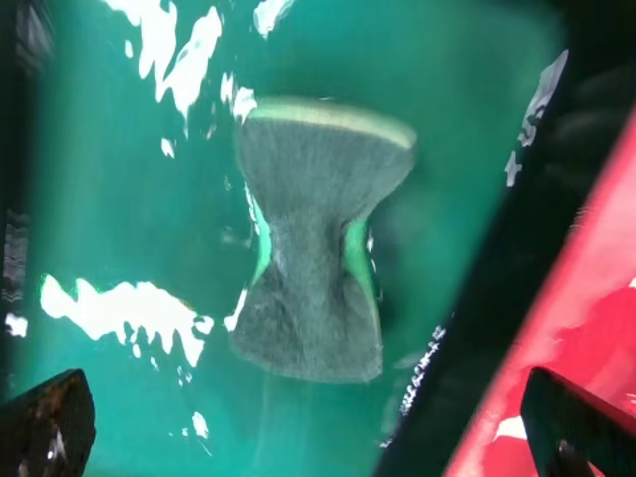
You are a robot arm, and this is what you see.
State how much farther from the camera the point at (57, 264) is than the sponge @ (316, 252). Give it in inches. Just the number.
1.5
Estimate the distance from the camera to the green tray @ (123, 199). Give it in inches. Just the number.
6.3
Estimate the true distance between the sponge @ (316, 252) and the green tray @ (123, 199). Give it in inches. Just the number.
3.2
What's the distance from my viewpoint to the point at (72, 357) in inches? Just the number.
7.3
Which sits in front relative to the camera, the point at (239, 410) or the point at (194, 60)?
point at (194, 60)
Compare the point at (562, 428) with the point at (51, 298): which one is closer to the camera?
point at (562, 428)
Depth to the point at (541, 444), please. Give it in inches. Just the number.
3.5
